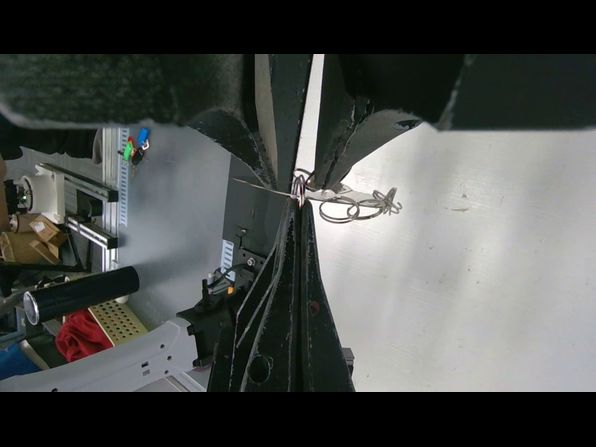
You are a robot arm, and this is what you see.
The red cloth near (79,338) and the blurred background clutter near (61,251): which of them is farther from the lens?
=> The blurred background clutter is farther.
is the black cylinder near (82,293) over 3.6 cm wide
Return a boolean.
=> True
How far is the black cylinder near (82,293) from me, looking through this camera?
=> That's 66.8 cm.
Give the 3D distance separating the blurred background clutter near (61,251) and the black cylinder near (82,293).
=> approx 294.6 cm
